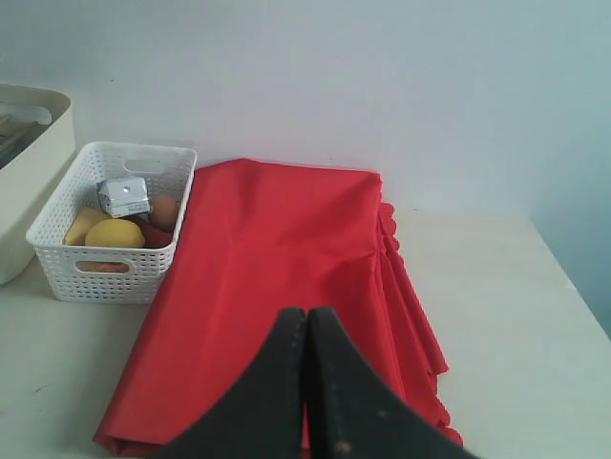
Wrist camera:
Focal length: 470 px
1. Camera distance of the point at (409, 111) (cm)?
64.6 centimetres.
2. Is the camera closer to the point at (40, 314) than to the point at (384, 53)? Reply YES or NO.
YES.
3. Along the optical axis, what's the offset from the point at (370, 425) to the point at (357, 300) (cm)?
48.0 centimetres.
4. Which lies at the greater depth: the point at (302, 17) or the point at (78, 346)?
The point at (302, 17).
5. What's the straight distance from the point at (302, 17) over to the point at (409, 111) (cm)?
19.0 centimetres.
